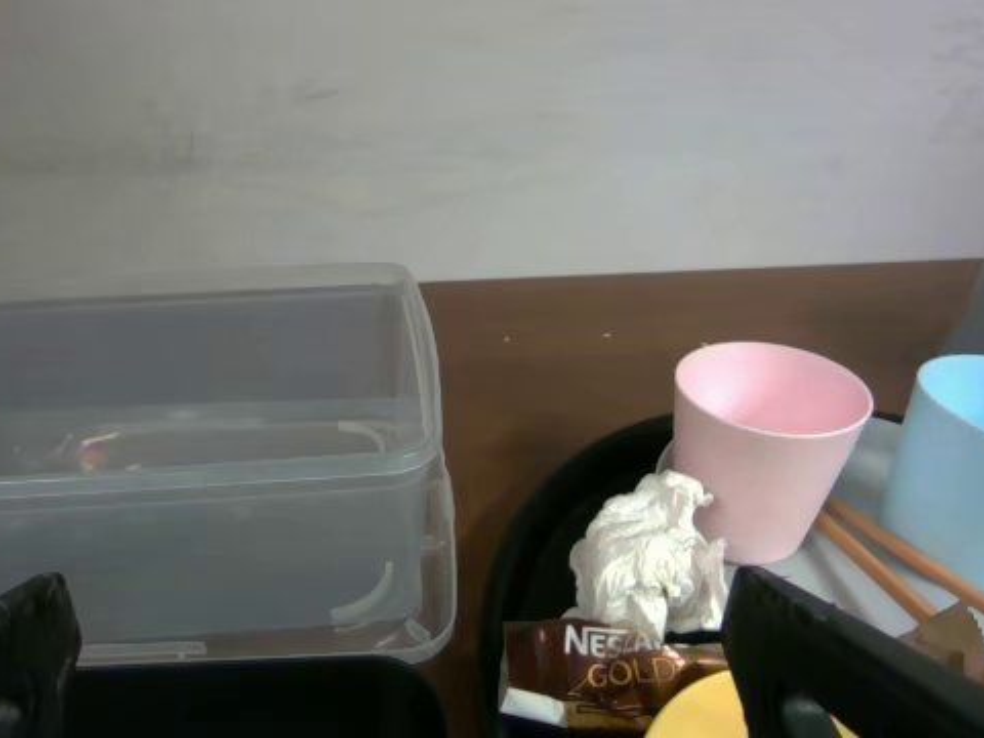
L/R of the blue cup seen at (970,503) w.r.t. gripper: Right.
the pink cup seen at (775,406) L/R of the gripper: Right.
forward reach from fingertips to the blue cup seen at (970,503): 6.0 in.
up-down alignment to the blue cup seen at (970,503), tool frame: 3.9 in down.
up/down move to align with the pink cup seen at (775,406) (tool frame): 3.3 in down.
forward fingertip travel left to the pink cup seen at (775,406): 8.1 in.
